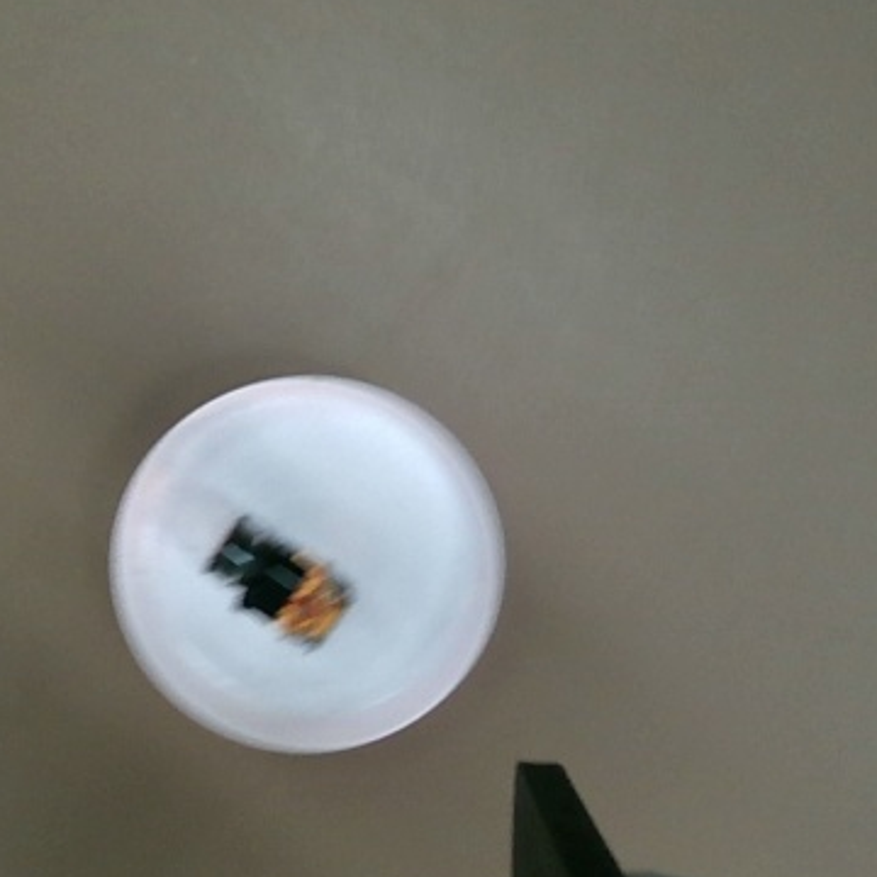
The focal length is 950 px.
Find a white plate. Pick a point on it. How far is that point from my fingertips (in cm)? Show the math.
Where the fingertips would meet: pixel (246, 785), depth ≈ 16.4 cm
White plate: pixel (332, 464), depth ≈ 45.5 cm
Forward = object depth − fingertip depth = 45.5 − 16.4 = 29.1 cm
Right of the fingertips ≈ 2.3 cm
Down from the fingertips ≈ -4.9 cm
Total distance = √(forward² + right² + down²) = √(29.1² + 2.3² + (-4.9)²) = 29.6 cm
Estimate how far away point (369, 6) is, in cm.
43.3
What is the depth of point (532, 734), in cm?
47.2
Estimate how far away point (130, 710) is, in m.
0.485
